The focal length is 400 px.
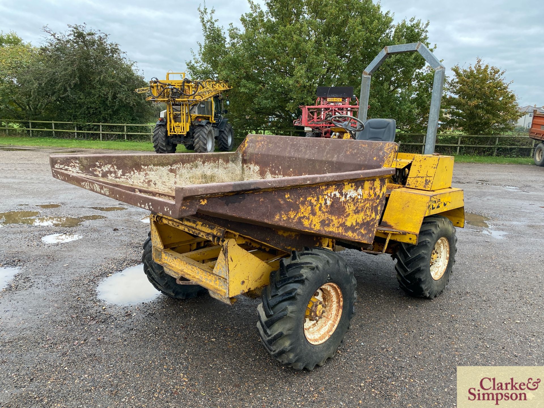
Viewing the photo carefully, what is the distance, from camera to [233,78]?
16.4 meters

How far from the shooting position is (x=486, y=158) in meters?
18.5

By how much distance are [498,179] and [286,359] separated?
12.0 meters

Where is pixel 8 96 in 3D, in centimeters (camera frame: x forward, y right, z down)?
(2239, -1491, -611)

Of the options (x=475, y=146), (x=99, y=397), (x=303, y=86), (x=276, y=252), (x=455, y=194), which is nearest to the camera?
(x=99, y=397)

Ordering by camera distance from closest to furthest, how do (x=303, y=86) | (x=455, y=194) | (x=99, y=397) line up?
(x=99, y=397)
(x=455, y=194)
(x=303, y=86)

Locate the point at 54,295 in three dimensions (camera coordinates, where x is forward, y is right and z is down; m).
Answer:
(3.57, -1.97, 0.83)

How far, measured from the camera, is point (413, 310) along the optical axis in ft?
11.7

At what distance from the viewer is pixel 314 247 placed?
9.05ft

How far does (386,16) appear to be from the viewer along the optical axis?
16.9 m

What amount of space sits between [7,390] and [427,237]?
3278mm

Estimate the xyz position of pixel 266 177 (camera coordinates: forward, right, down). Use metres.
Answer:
(3.99, -0.06, -0.27)

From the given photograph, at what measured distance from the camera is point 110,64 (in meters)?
22.4

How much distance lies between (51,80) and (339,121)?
1937 centimetres

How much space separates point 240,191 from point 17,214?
565 centimetres

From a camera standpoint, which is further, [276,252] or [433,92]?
[433,92]

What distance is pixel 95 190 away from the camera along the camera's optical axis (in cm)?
237

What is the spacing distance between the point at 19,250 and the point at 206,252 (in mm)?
2862

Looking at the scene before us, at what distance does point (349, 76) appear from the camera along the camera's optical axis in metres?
16.9

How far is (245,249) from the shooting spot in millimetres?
2680

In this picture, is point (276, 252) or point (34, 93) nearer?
point (276, 252)

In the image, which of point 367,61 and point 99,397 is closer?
point 99,397

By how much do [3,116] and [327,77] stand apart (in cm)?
1930
